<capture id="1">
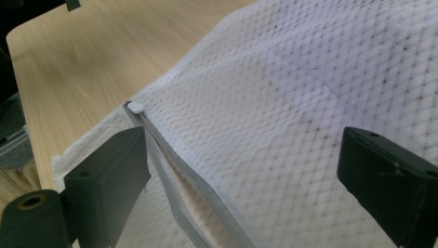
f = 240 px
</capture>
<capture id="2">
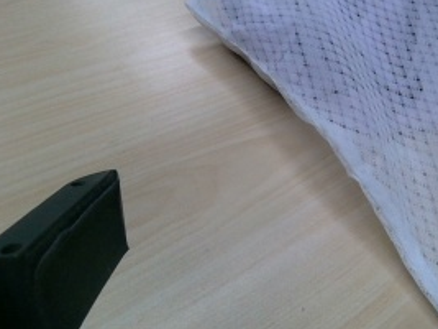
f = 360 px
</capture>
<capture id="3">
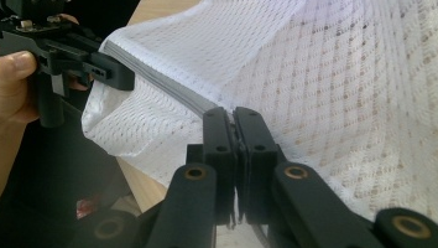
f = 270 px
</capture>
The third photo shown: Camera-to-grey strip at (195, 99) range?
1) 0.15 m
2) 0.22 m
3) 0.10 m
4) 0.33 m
1) 0.15 m

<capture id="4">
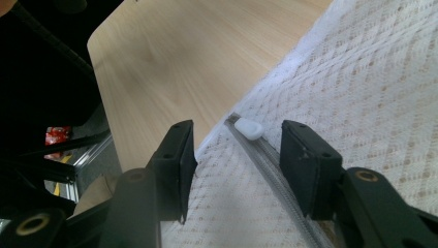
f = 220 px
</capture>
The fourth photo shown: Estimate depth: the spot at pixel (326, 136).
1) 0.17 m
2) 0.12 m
2) 0.12 m

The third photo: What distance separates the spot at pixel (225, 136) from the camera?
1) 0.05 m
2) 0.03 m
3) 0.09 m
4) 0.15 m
3) 0.09 m

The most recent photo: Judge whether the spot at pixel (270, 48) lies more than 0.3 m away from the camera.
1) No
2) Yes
1) No

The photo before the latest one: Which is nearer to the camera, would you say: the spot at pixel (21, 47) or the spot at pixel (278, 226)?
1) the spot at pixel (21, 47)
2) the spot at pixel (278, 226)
2) the spot at pixel (278, 226)

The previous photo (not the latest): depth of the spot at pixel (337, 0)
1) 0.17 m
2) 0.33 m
1) 0.17 m

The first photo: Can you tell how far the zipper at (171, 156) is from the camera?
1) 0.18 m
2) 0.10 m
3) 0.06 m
1) 0.18 m

